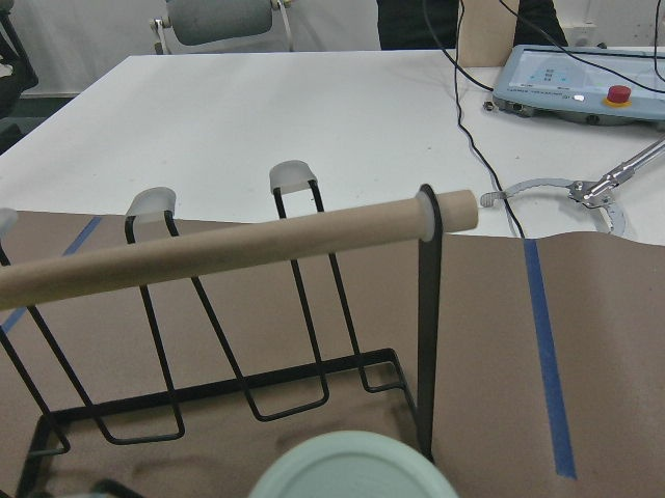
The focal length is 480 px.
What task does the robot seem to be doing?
Probably handling a wire rack

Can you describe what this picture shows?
A black wire rack with a wooden rod across it stands on brown paper taped to a white table, with a pale green round object in front and a control device with a red button at the back.

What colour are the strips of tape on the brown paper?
Blue

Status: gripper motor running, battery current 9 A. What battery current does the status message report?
9 A

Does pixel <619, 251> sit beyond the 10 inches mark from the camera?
yep

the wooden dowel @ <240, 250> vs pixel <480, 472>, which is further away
pixel <480, 472>

